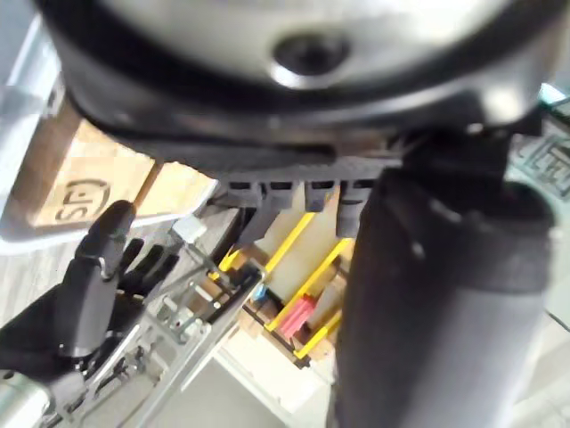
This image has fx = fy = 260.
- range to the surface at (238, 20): 0.04 m
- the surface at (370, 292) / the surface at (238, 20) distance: 0.05 m
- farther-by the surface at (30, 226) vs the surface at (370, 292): 0.25 m
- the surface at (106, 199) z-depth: 0.37 m
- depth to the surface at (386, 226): 0.05 m
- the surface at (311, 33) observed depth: 0.04 m
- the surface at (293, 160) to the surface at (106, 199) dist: 0.40 m
